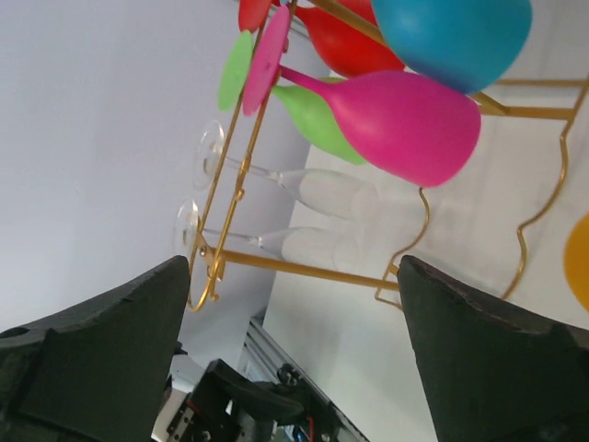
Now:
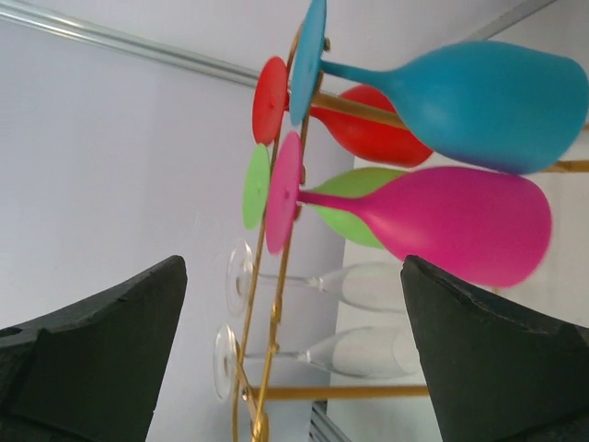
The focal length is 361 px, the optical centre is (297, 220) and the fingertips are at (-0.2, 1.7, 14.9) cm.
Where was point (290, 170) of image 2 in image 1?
[275, 42]
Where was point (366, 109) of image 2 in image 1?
[346, 12]
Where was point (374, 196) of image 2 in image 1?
[342, 85]
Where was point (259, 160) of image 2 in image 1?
[242, 48]
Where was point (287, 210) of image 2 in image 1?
[266, 78]
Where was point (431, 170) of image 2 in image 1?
[394, 74]
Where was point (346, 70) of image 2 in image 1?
out of view
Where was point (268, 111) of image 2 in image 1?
[256, 1]
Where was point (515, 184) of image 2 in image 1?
[459, 99]
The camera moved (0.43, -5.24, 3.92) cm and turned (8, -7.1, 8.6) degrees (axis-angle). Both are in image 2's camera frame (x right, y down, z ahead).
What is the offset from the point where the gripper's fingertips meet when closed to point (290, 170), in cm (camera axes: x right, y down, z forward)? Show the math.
In image 1: (275, 42)
Lens distortion: small
Corrected for the turn = (275, 42) rotated by (-8, 7.1, -8.6) degrees = (298, 103)
Disparity in y = 103 - 170 = -67 px
Pixels from centre = 103 - 220 = -117 px
Depth = (focal length × move down - pixels from centre × move ahead) / disparity = (361 × (-5.24) - (-117) × 3.92) / (-67) = (-1891.64 - (-458.64)) / (-67) = -1433 / (-67) = 21.4 cm
Right of the camera = (x - centre x) × depth / focal length = (290 - 297) × 21.4 / 361 = -0.4 cm
Down from the camera = (y - centre y) × depth / focal length = (170 - 220) × 21.4 / 361 = -3.0 cm
From the fingertips = (right, down, depth) - fingertips = (-0.4, -3.0, 21.4) - (-0.2, 1.7, 14.9) = (-0.2, -4.7, 6.5) cm
If I closed now, would that point be between the fingertips? no
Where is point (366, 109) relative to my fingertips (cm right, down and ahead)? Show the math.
In image 1: (346, 12)
Lens distortion: small
Corrected for the turn = (346, 12) rotated by (-8, 7.1, -8.6) degrees = (361, 63)
Disparity in y = 63 - 109 = -46 px
Pixels from centre = 63 - 220 = -157 px
Depth = (focal length × move down - pixels from centre × move ahead) / disparity = (361 × (-5.24) - (-157) × 3.92) / (-46) = (-1891.64 - (-615.44)) / (-46) = -1276.2 / (-46) = 27.7 cm
Right of the camera ≈ 5.4 cm
Down from the camera ≈ -8.7 cm
From the fingertips = (right, down, depth) - fingertips = (5.4, -8.7, 27.7) - (-0.2, 1.7, 14.9) = (5.6, -10.4, 12.8) cm
If I closed now, would that point be between the fingertips? no
